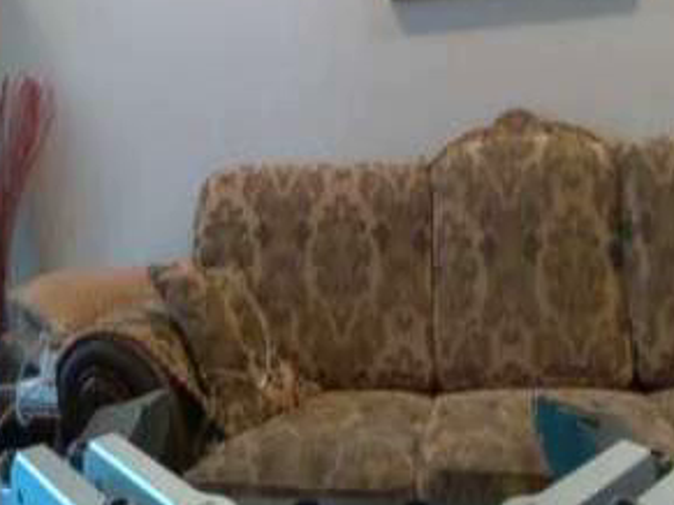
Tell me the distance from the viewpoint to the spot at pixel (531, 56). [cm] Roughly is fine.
Close to 245 cm.
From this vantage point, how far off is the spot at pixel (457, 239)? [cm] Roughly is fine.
Somewhere near 223 cm.
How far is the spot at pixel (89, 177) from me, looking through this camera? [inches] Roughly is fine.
It's about 108 in away.
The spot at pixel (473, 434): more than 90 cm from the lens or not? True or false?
true
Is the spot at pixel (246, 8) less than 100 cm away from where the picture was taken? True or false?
false
